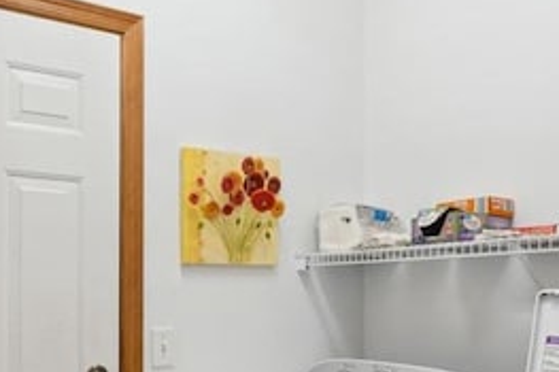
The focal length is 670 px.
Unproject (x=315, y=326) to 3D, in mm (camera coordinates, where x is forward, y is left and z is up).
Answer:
(2352, -124, -502)

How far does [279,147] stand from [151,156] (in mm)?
490

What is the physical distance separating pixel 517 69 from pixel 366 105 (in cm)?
61

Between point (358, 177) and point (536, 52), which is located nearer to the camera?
point (536, 52)

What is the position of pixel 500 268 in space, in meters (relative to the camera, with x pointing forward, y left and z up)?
(2.08, -0.65, -0.26)

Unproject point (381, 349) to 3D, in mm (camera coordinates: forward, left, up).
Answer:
(2389, -360, -591)

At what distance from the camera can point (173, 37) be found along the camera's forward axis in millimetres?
2184

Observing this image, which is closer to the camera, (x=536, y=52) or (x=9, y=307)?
(x=9, y=307)

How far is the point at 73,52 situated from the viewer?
1.96 m

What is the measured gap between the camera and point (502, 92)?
2.17m

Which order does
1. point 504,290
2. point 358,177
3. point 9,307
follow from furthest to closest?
point 358,177 → point 504,290 → point 9,307

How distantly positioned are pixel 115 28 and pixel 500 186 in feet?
4.10

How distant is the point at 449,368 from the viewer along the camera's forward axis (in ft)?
7.05

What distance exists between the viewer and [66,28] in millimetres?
1961

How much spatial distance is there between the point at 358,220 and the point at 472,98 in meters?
0.51

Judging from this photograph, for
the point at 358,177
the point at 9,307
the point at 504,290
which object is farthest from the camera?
the point at 358,177

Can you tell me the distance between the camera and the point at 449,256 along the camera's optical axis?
193 cm

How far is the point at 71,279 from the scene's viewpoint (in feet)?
6.06

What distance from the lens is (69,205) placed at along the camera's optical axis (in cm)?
187

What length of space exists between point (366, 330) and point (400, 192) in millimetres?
516

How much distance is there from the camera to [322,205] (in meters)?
2.44

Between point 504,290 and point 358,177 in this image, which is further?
point 358,177

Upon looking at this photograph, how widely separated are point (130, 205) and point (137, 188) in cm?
6
